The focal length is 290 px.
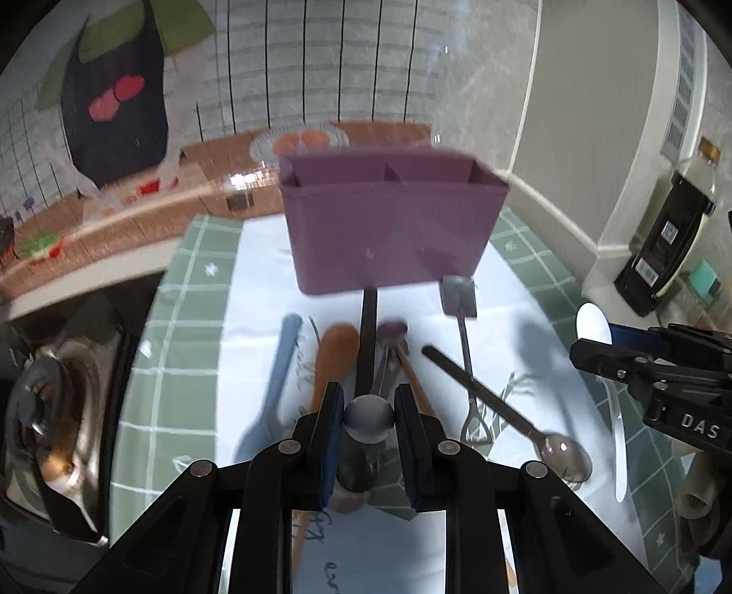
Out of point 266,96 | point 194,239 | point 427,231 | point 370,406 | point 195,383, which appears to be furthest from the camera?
point 194,239

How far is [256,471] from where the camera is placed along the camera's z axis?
0.197ft

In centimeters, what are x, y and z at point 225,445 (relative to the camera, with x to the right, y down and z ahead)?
(-9.3, 9.6, 15.8)

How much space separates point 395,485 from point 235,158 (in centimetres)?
35.9

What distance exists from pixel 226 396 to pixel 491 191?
25.4cm

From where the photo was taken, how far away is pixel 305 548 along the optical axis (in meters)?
0.118

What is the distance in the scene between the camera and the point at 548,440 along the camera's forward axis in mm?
162

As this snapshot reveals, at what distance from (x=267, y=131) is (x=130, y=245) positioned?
0.794 ft

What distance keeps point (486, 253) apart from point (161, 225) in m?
0.410

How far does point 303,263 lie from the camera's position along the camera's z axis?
229mm

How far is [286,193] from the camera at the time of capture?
184 mm

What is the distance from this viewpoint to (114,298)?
239mm

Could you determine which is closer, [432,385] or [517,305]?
[432,385]

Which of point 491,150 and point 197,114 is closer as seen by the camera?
point 197,114

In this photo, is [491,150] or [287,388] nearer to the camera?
[287,388]

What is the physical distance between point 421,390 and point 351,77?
32.6 cm

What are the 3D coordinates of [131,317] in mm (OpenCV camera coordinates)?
(-231, 16, 219)

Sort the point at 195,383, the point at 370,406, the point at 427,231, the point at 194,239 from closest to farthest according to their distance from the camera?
1. the point at 370,406
2. the point at 195,383
3. the point at 427,231
4. the point at 194,239

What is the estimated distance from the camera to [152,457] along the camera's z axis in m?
0.134

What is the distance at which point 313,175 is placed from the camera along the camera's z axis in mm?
244

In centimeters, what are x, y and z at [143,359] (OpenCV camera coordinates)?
(-18.0, 4.8, 18.3)

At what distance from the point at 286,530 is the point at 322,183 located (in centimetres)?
25.7

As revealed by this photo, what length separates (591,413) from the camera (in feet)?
0.583
